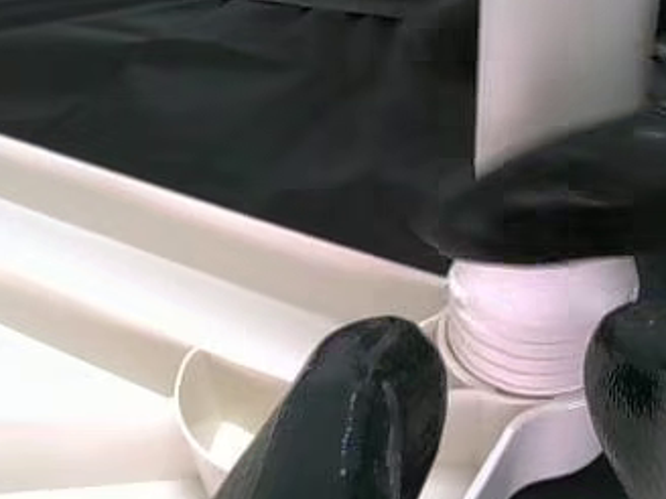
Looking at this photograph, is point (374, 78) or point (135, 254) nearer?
point (135, 254)

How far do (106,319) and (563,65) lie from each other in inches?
6.38

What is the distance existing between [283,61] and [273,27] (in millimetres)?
43

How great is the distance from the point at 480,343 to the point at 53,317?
138 millimetres

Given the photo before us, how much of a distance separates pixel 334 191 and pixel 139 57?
18.7 centimetres

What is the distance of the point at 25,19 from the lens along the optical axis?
20.61 inches

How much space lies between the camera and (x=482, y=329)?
20.2 cm

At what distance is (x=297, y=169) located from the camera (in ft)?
1.18

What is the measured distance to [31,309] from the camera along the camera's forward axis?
274mm

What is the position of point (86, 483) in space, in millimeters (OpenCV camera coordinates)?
(-62, 60, 217)

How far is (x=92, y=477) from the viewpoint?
0.715 ft

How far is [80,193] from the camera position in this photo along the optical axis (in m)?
0.32

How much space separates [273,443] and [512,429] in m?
0.14

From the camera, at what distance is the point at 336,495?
6.4 cm

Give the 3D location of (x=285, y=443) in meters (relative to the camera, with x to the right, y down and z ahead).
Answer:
(-0.004, 0.016, 0.071)

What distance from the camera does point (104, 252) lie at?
0.29 m

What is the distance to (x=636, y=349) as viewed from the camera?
8.4 centimetres

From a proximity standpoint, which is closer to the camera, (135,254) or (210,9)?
(135,254)

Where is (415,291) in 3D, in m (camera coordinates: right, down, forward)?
(0.024, 0.012, 0.239)

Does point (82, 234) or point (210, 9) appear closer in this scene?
point (82, 234)

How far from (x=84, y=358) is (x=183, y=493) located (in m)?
0.07
